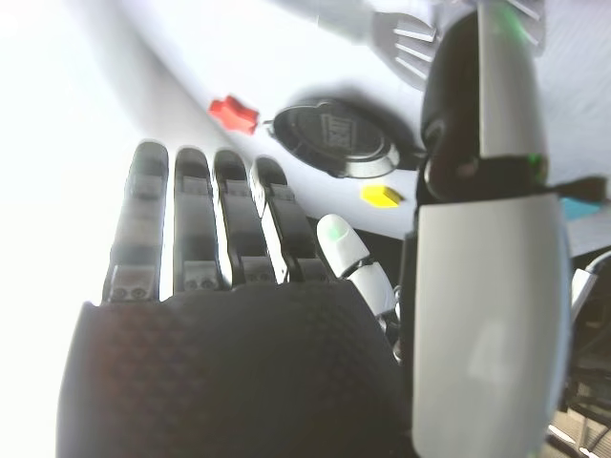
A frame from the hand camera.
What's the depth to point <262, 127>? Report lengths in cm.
41.1 centimetres or so.
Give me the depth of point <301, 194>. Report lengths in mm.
666 millimetres or so.
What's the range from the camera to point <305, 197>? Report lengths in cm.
That's 68.5 centimetres.
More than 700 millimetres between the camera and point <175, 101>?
No.
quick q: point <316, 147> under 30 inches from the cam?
Yes.
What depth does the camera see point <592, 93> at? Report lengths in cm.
It's roughly 20.7 centimetres from the lens.
